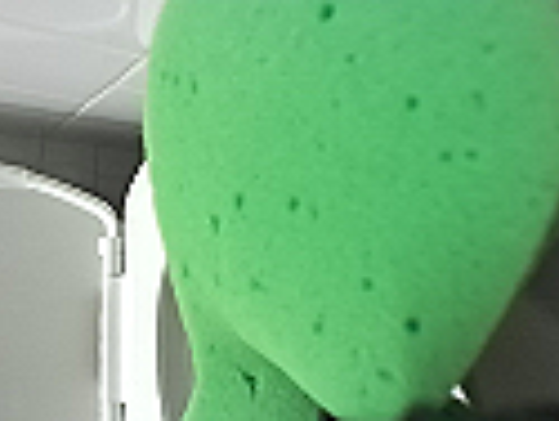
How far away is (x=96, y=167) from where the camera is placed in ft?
2.221

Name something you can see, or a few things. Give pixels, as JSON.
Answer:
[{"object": "sponge", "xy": [368, 203]}]

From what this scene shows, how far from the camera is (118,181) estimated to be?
691 mm

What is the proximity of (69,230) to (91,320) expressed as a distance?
0.330 ft

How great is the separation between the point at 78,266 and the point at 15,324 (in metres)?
0.079

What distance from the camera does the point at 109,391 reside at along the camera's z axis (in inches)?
16.02

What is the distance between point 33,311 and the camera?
1.358 ft

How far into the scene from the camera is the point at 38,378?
41.2 cm

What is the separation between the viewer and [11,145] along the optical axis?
2.024 ft

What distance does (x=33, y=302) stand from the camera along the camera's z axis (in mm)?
414

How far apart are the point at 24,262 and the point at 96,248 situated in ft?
0.220

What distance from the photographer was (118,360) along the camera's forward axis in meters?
0.413

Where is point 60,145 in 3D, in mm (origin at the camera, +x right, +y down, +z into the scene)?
(-355, -105, 651)

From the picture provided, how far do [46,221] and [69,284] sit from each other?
0.070m

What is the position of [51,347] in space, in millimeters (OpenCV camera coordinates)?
(-239, 144, 419)
